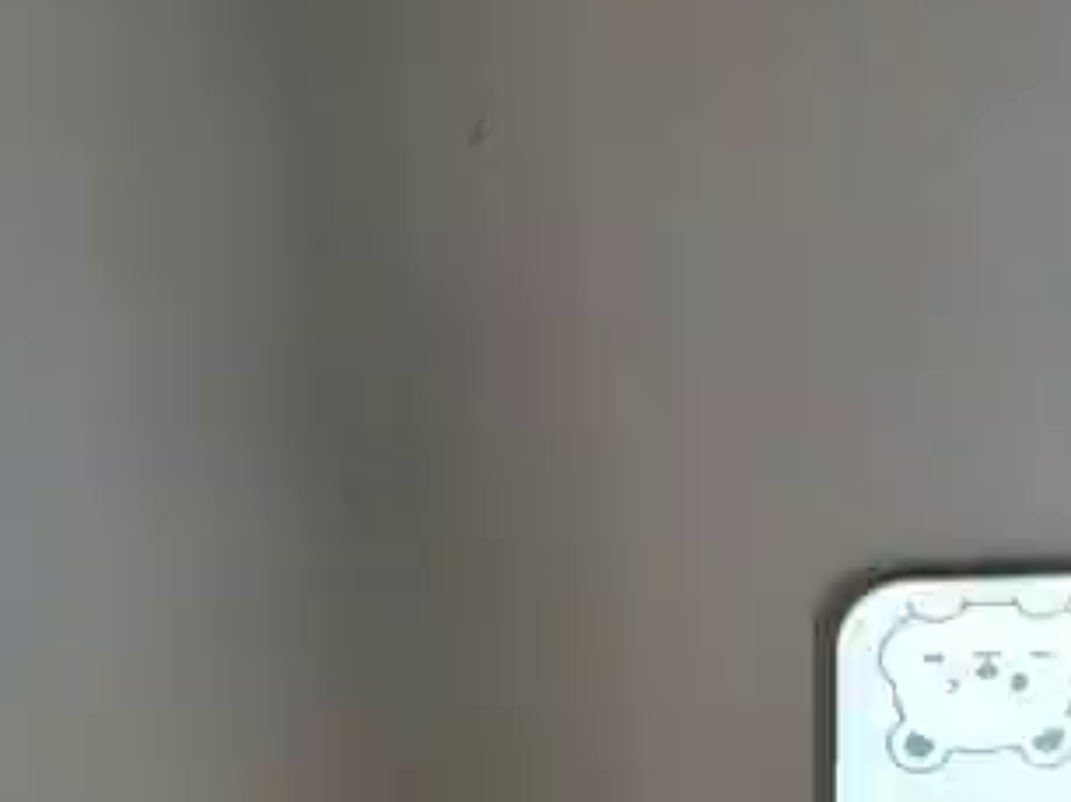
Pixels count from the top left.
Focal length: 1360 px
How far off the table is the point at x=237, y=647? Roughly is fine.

0 centimetres

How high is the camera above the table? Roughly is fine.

58 centimetres

